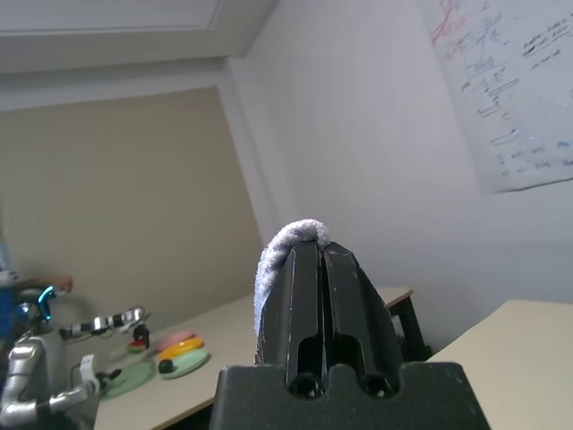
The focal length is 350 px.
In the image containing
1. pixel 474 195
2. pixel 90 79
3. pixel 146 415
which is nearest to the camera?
pixel 146 415

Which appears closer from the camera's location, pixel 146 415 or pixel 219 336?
pixel 146 415

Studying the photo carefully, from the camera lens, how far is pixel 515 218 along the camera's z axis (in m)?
1.26

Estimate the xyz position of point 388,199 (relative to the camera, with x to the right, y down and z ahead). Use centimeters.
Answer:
(52.1, -8.1, 172.5)

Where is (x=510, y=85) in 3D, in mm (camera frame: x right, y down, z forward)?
(751, -428, 1145)

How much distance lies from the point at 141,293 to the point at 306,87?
4.798 feet

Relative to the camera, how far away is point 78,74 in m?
1.97

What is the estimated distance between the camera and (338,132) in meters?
1.87

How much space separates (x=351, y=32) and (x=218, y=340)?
4.848ft

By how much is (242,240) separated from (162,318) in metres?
0.66

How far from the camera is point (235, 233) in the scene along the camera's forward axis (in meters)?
2.27

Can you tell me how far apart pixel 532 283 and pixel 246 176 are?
5.463 ft

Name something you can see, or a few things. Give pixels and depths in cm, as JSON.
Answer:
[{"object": "written-on whiteboard", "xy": [506, 85], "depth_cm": 115.7}]

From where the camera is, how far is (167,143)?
7.038 feet

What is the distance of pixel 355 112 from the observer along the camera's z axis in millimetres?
1734

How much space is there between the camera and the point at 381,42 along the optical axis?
1.49 m

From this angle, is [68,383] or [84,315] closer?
[68,383]

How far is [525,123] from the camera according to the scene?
3.757 ft
